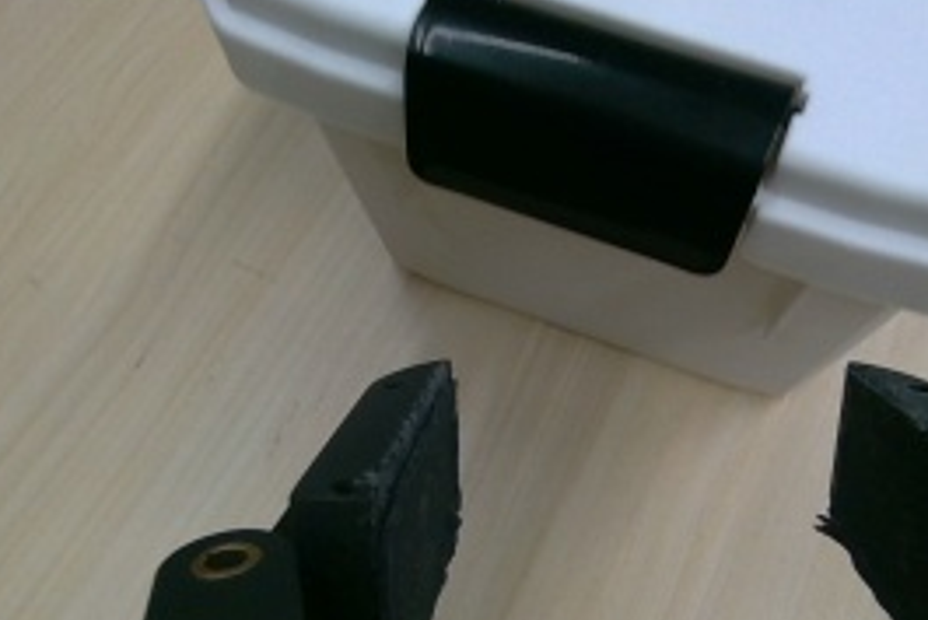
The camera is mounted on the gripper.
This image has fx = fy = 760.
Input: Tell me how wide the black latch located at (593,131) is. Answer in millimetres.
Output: 35 mm.
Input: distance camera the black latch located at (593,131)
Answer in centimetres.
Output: 13.2 cm.
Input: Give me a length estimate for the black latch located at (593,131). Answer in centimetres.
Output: 6.5 cm.
